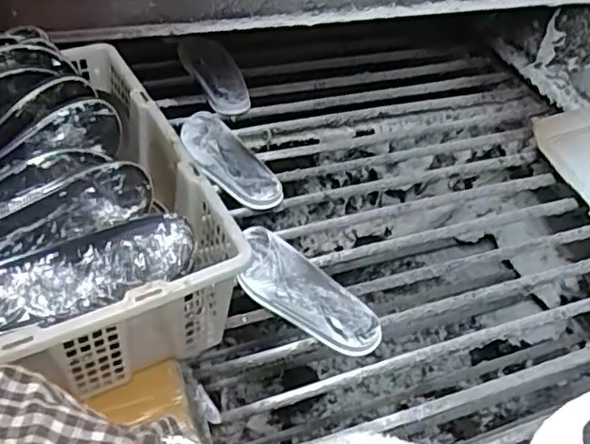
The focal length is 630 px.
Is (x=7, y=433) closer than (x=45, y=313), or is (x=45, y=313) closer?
(x=7, y=433)

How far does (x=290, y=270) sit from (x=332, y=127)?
0.420 metres

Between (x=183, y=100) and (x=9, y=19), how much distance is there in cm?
34.8

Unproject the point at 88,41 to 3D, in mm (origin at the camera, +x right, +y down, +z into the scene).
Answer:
(-293, -255, 895)

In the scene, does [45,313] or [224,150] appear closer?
[45,313]

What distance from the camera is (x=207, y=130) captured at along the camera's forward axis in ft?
3.533

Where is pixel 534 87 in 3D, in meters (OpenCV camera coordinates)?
(0.502, -0.283, 1.323)

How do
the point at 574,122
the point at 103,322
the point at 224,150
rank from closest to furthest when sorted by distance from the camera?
the point at 103,322
the point at 224,150
the point at 574,122

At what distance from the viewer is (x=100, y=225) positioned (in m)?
0.691

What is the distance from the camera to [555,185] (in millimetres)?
1158

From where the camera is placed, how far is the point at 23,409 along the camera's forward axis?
36.1cm

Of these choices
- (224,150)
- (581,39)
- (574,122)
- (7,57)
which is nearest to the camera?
(7,57)

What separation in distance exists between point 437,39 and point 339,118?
15.21 inches

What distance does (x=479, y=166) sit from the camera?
118.3cm

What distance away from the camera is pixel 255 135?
115.8cm

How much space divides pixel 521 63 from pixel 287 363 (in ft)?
2.644

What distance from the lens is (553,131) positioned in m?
1.194

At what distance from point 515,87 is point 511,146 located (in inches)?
6.62

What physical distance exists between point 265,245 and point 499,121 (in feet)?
2.147

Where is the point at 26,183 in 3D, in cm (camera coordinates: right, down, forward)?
(-29.5, -4.2, 69.2)

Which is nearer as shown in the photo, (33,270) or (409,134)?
(33,270)

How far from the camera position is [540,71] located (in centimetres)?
132.1

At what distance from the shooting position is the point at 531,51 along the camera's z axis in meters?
1.330
